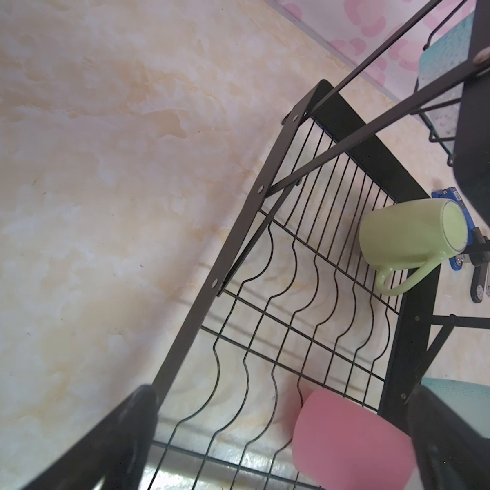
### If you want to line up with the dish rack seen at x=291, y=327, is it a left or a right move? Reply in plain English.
Aligning the TCP with the dish rack seen at x=291, y=327 requires a shift to the right.

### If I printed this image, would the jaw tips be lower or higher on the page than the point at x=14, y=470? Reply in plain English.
In the image, the jaw tips appear higher than the point at x=14, y=470.

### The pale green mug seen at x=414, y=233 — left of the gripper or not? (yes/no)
No.

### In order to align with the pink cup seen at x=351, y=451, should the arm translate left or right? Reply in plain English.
To center on the pink cup seen at x=351, y=451, the arm must translate right.

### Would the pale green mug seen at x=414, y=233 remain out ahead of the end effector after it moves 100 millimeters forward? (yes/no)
Yes.

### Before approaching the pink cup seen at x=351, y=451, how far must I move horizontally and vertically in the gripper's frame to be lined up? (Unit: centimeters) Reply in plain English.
The alignment correction needed for the pink cup seen at x=351, y=451 in the gripper frame is 6.4 centimeters to the right and 16.9 centimeters down.

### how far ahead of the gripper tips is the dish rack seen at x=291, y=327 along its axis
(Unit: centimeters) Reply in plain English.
Along the tool axis, the dish rack seen at x=291, y=327 sits beyond the tool tip by 18.3 centimeters.

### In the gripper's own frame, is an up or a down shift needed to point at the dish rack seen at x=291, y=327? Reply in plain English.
In the gripper's own frame, the vertical direction toward the dish rack seen at x=291, y=327 is down.

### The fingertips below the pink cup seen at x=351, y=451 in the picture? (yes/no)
No.

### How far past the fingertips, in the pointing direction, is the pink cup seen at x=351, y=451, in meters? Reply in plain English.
Along the tool axis, the pink cup seen at x=351, y=451 sits beyond the tool tip by 0.075 meters.

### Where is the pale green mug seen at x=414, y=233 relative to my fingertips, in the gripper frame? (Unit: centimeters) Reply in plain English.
Measured from the fingertips in the gripper's own frame, the pale green mug seen at x=414, y=233 lies 15.8 centimeters to the right, 4.2 centimeters down and 22.2 centimeters forward.

